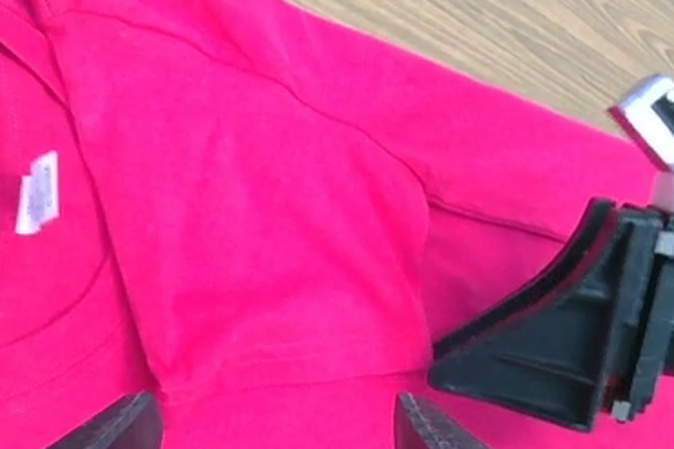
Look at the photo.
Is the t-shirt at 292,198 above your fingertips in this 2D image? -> Yes.
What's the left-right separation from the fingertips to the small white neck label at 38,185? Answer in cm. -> About 9.5 centimeters to the left, I think.
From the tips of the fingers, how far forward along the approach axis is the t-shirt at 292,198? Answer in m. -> Approximately 0.191 meters.
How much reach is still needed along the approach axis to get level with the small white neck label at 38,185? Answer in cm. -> Something like 13.1 centimeters.
